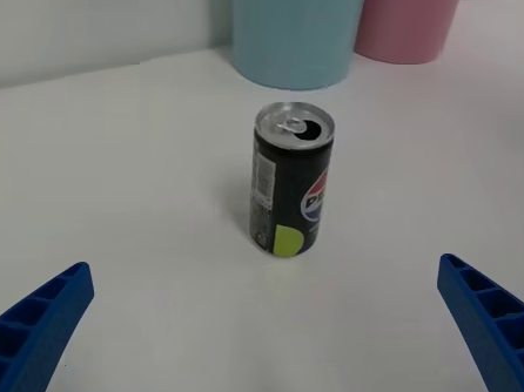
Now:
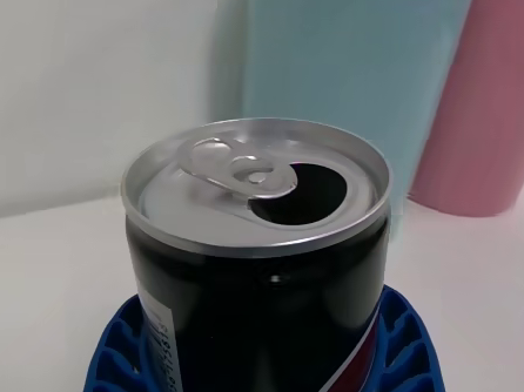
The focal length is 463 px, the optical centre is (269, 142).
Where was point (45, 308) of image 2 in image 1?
[113, 115]
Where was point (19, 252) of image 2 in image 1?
[87, 90]
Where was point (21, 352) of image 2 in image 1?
[105, 135]
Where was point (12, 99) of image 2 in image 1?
out of view
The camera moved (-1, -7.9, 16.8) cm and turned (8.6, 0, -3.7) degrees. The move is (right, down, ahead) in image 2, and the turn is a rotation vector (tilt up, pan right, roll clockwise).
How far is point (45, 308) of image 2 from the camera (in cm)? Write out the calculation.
Match in image 1: (113, 115)
Lens distortion: small
Corrected for the turn = (113, 115) rotated by (-8.6, 0, 3.7) degrees = (113, 175)
Shift in y = 175 - 308 = -133 px
Pixels from centre = 175 - 142 = 33 px
Depth = (focal length * move down - pixels from centre * move ahead) / shift = (463 * (-7.9) - 33 * 16.8) / (-133) = (-3657.7 - 554.4) / (-133) = -4212.1 / (-133) = 31.7 cm
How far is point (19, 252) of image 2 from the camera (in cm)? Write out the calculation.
Match in image 1: (87, 90)
Lens distortion: small
Corrected for the turn = (87, 90) rotated by (-8.6, 0, 3.7) degrees = (90, 148)
Shift in y = 148 - 252 = -104 px
Pixels from centre = 148 - 142 = 6 px
Depth = (focal length * move down - pixels from centre * move ahead) / shift = (463 * (-7.9) - 6 * 16.8) / (-104) = (-3657.7 - 100.8) / (-104) = -3758.5 / (-104) = 36.1 cm
